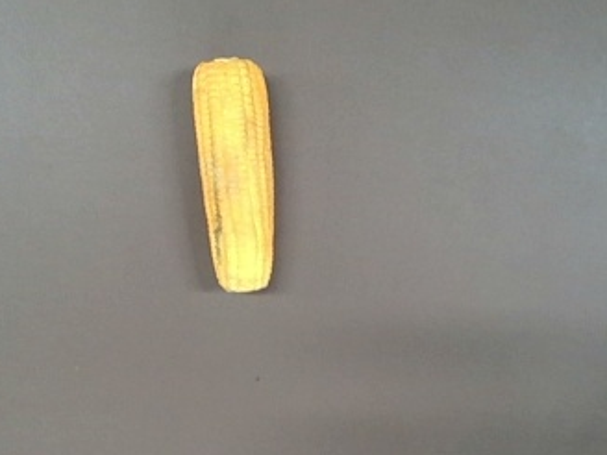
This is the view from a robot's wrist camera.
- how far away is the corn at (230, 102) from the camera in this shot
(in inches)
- 18.0 inches
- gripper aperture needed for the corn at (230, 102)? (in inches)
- 1.8 inches
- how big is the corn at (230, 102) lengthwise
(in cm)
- 15.1 centimetres
